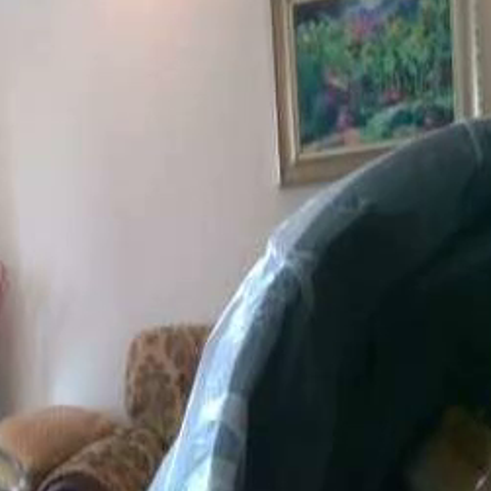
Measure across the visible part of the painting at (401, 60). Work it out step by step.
True size ≈ 77.3 cm
Endpoints: (277, 67), (478, 57)
Size in the image = sqrt((478 - 277)^2 + (67 - 57)^2) = 201 px
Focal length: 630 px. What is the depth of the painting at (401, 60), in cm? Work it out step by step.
Depth = focal length * true size / size in the image = 630 * 77.3 / 201 = 242.3 cm
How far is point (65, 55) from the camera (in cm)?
288.7
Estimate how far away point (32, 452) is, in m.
2.339
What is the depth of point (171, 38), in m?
2.769
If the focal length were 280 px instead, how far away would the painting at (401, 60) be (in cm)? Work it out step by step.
Depth = focal length * true size / size in the image = 280 * 77.3 / 201 = 107.7 cm
